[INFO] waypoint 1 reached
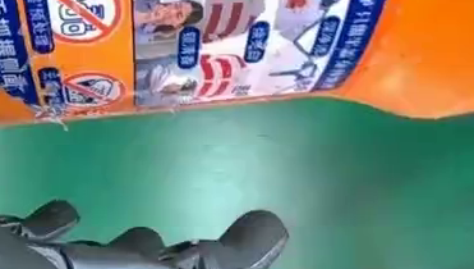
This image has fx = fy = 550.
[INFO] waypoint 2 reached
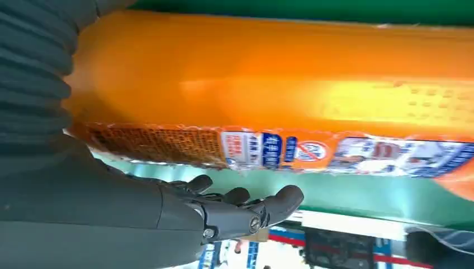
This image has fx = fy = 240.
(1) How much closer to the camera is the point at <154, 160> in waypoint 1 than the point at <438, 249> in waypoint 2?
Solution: 47.2cm
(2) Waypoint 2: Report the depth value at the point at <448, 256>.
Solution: roughly 71.6cm
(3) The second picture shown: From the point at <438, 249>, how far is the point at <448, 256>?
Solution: roughly 3.7cm
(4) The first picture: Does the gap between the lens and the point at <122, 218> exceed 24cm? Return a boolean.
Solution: true
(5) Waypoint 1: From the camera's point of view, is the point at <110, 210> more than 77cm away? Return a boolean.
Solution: false
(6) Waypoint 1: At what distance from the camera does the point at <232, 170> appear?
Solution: roughly 29.9cm
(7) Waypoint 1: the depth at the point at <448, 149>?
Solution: roughly 30.3cm
